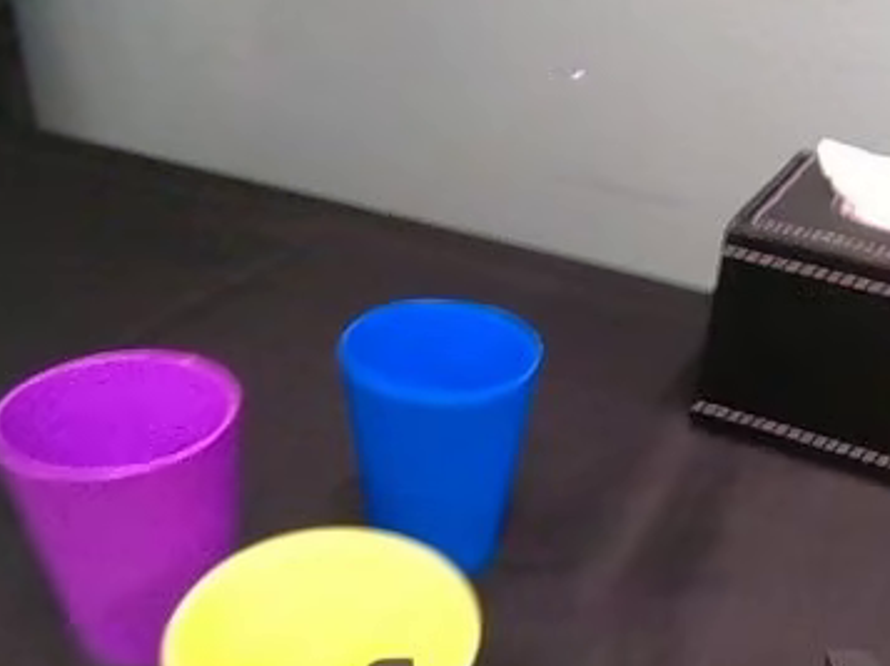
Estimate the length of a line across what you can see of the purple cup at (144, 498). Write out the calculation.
Real size ≈ 6.1 cm
Opposite edges: (34, 552), (238, 453)
Apparent size = sqrt((238 - 34)^2 + (552 - 453)^2) = 227 px
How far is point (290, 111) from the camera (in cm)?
94.0
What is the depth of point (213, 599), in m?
0.21
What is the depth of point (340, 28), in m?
0.88
